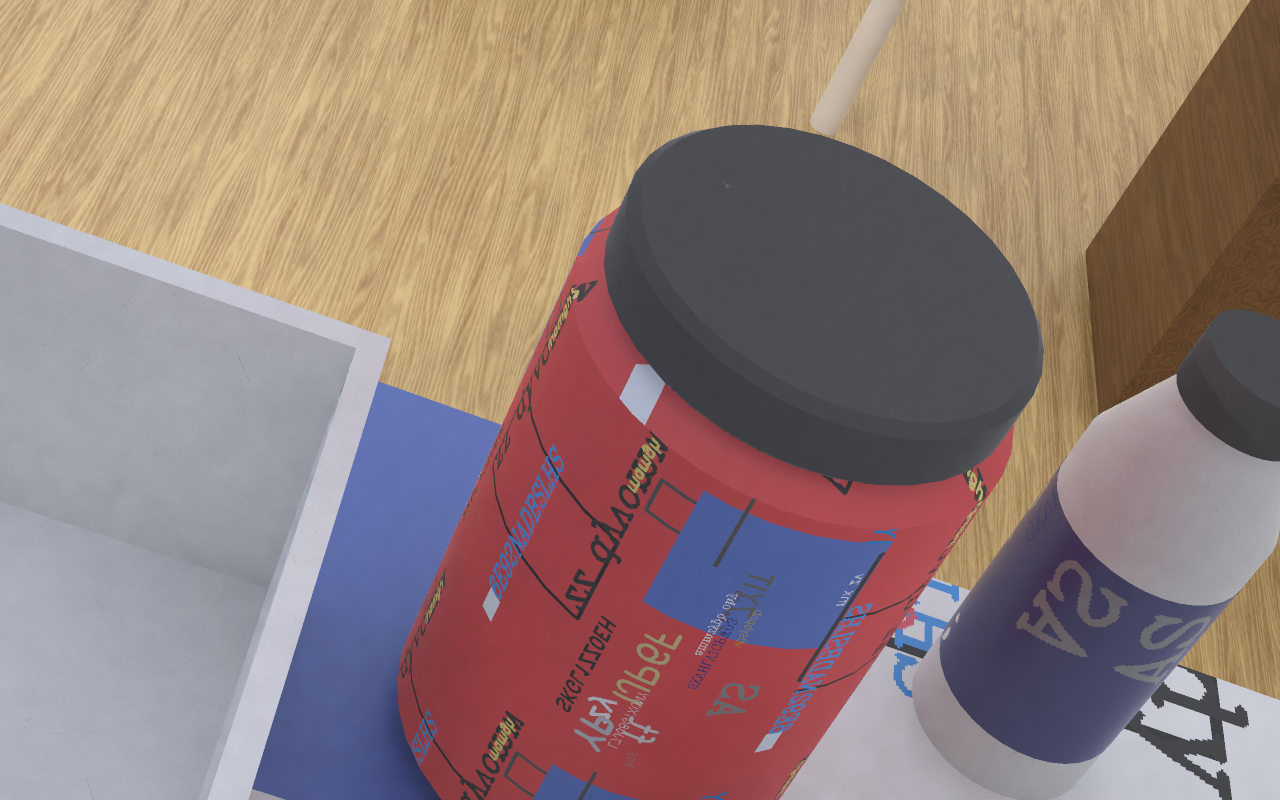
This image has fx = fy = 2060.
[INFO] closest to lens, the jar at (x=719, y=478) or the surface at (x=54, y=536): The jar at (x=719, y=478)
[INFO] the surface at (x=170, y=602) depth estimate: 42.1 centimetres
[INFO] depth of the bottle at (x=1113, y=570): 42.4 centimetres
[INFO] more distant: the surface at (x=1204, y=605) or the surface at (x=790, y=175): The surface at (x=1204, y=605)
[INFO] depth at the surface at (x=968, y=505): 34.9 centimetres
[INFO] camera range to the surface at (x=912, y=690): 48.3 centimetres
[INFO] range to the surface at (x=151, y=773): 39.1 centimetres
